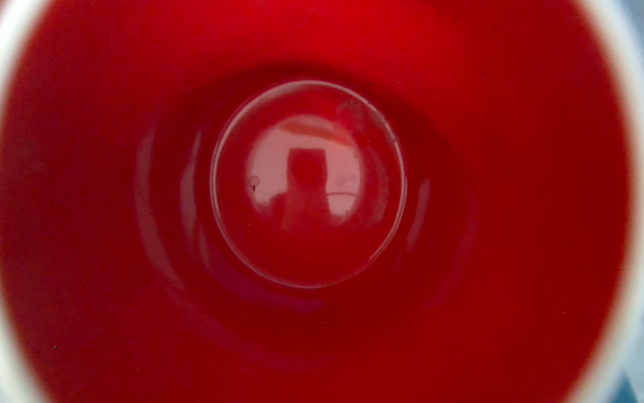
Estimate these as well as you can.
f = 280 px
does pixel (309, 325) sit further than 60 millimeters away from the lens Yes.
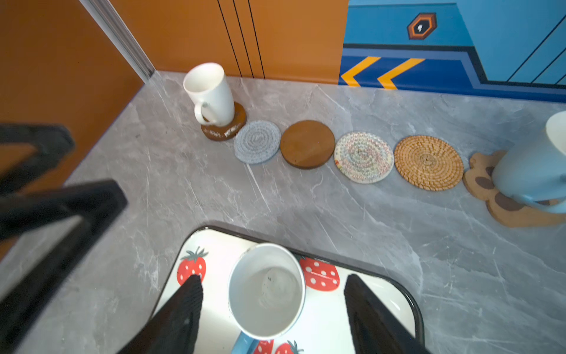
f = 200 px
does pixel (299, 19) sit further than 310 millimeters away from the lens Yes.
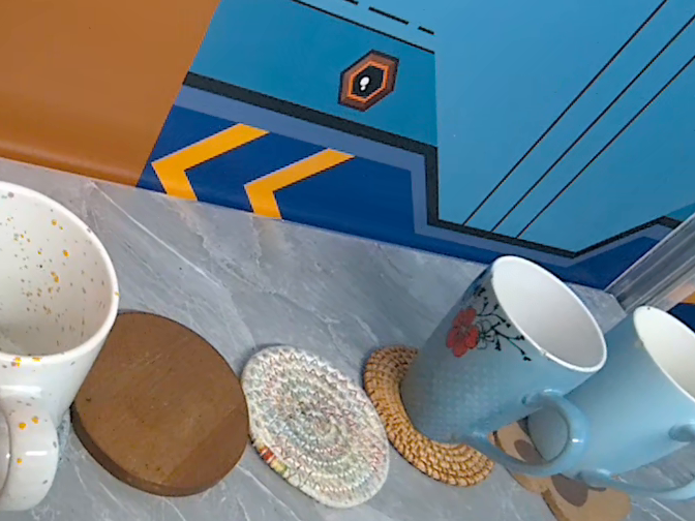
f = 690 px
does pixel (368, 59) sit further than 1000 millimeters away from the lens No.
